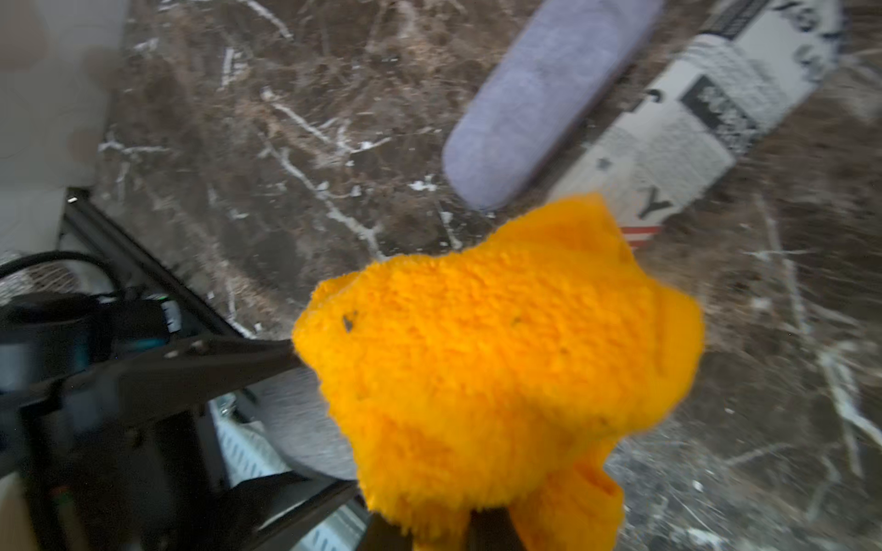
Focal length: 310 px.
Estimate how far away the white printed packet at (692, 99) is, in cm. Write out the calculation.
True span: about 5.8 cm
Edges: (662, 71), (746, 150)
Span in the image = sqrt((746 - 662)^2 + (150 - 71)^2) = 115 px
Depth = focal length * true span / span in the image = 310 * 5.8 / 115 = 15.6 cm
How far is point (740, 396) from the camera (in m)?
0.187
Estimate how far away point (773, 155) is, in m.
0.179
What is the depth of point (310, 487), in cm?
15.6
